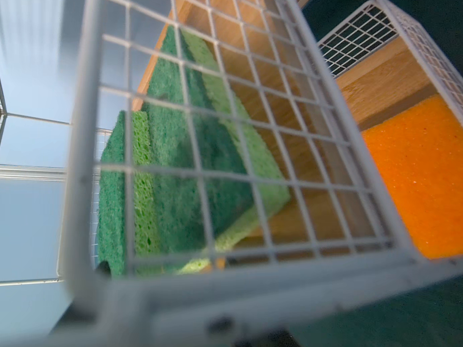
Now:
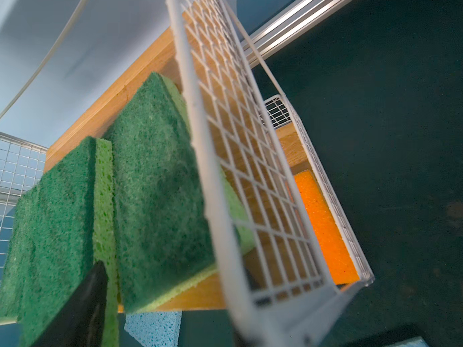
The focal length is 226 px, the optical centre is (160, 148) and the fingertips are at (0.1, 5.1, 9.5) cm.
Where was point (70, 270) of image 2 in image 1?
[116, 234]
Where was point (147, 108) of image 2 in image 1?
[166, 67]
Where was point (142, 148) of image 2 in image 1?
[166, 111]
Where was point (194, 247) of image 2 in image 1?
[209, 207]
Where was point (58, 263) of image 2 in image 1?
[110, 229]
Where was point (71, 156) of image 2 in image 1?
[114, 133]
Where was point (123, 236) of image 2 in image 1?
[159, 202]
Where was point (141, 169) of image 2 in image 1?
[167, 133]
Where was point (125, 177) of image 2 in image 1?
[157, 144]
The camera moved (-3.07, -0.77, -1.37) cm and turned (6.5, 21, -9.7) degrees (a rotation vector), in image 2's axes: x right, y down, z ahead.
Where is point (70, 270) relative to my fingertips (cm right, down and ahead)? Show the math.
Same point in image 1: (116, 234)
Lens distortion: small
Without the rotation = (116, 234) rotated by (-6.5, -21, 9.7) degrees = (-8, 265)
Disparity in x = -8 - 70 = -78 px
Pixels from centre = -8 - 160 = -168 px
Depth = (focal length * move right - pixels from centre * move ahead) / disparity = (226 * (-3.07) - (-168) * (-1.37)) / (-78) = (-693.82 - 230.16) / (-78) = -923.98 / (-78) = 11.8 cm
Right of the camera ≈ -4.7 cm
Down from the camera ≈ 6.0 cm
Offset = (right, down, depth) - fingertips = (-4.7, 6.0, 11.8) - (0.1, 5.1, 9.5) = (-4.8, 0.9, 2.3) cm
Between the fingers? no
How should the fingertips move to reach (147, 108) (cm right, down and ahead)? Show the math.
Same point in image 1: (166, 67)
Lens distortion: small
Without the rotation = (166, 67) rotated by (-6.5, -21, 9.7) degrees = (94, 87)
Disparity in x = 94 - 147 = -53 px
Pixels from centre = 94 - 160 = -66 px
Depth = (focal length * move right - pixels from centre * move ahead) / disparity = (226 * (-3.07) - (-66) * (-1.37)) / (-53) = (-693.82 - 90.42) / (-53) = -784.24 / (-53) = 14.8 cm
Right of the camera = (x - centre x) * depth / focal length = (147 - 160) * 14.8 / 226 = -0.9 cm
Down from the camera = (y - centre y) * depth / focal length = (108 - 148) * 14.8 / 226 = -2.6 cm
Offset = (right, down, depth) - fingertips = (-0.9, -2.6, 14.8) - (0.1, 5.1, 9.5) = (-1.0, -7.7, 5.3) cm
Between the fingers? no
